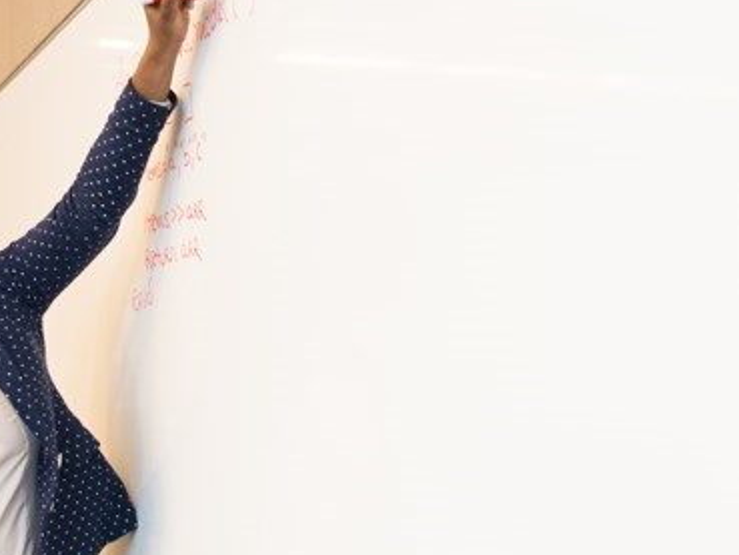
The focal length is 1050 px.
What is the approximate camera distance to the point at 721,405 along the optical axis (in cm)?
60

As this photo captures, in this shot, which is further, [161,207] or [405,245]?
[161,207]

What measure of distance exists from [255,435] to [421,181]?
1.31ft

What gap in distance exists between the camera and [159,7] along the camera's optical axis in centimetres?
124

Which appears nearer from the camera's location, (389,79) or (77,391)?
(389,79)

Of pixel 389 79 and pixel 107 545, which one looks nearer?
pixel 389 79

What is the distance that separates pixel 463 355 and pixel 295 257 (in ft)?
0.96

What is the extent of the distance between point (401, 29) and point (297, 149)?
0.20m

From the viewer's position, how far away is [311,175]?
1.01 metres

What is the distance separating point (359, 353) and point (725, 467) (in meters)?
0.40

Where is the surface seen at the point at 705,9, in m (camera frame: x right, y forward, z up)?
(0.18, 0.61, 0.15)

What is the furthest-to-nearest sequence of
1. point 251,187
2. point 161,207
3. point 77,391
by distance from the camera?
point 77,391
point 161,207
point 251,187

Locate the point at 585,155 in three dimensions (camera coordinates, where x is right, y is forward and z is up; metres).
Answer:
(0.14, 0.69, 0.08)

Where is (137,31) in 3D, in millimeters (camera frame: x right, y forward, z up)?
(-316, 1416, 333)

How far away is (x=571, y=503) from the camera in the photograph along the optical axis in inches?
27.3

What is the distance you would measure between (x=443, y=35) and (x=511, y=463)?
328 millimetres

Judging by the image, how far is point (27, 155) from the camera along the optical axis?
6.64 ft

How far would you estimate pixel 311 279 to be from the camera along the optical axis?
1.01 m

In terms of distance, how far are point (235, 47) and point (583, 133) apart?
22.7 inches

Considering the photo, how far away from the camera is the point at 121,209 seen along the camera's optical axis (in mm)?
1349

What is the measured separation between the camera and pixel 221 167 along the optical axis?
3.93 feet

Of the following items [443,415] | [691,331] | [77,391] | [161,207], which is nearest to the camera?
[691,331]

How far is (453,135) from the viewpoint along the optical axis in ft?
2.67
